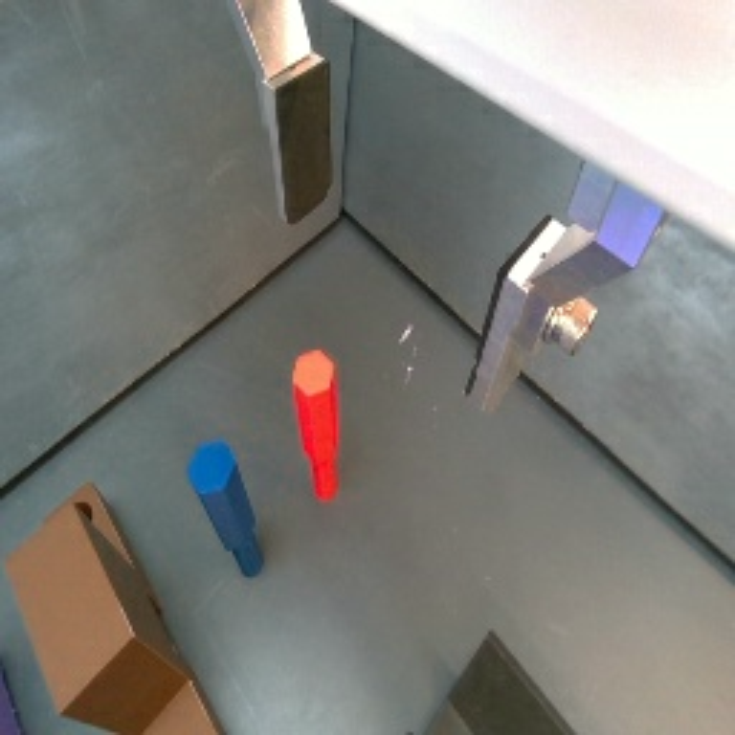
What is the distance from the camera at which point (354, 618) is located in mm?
272

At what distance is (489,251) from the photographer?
1.192 ft

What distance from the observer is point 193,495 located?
1.016 ft

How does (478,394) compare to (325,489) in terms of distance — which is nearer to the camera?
(478,394)

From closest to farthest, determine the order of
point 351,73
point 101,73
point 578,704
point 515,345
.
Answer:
point 515,345 → point 578,704 → point 101,73 → point 351,73

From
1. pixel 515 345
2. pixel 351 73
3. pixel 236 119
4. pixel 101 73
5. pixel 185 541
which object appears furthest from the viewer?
pixel 351 73

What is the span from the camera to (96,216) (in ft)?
1.068

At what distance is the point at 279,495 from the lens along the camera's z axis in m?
0.310

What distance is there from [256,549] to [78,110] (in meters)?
0.264

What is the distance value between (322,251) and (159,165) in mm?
148

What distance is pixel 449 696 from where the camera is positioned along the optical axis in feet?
0.805

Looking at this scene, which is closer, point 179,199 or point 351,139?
point 179,199

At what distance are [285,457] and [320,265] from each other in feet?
0.498

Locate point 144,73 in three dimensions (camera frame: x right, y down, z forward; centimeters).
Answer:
(-16.3, -17.0, 33.9)

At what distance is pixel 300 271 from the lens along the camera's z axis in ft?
1.351

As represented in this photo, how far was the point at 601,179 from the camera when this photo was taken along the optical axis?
92 mm

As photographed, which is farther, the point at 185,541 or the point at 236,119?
the point at 236,119

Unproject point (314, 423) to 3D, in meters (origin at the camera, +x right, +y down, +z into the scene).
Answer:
(-0.024, 0.021, 0.242)

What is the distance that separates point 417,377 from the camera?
0.356 m

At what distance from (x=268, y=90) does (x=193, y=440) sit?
0.750 ft

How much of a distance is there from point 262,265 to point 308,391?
195 mm

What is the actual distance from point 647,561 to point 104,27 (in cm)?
46.6

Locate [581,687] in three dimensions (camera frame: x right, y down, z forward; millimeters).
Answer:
(127, 136, 255)
